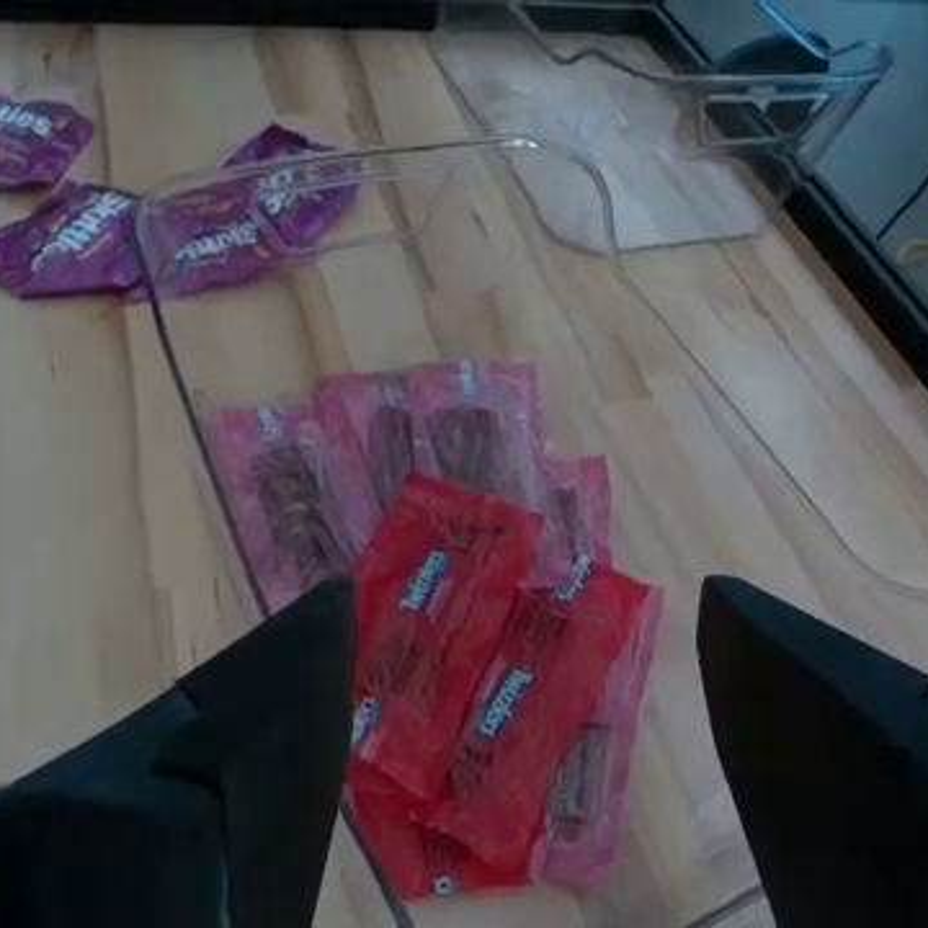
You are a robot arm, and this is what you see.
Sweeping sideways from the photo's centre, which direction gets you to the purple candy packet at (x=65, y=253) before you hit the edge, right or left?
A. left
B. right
A. left
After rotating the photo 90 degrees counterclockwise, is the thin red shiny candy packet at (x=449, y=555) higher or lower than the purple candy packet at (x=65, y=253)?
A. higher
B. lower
A. higher
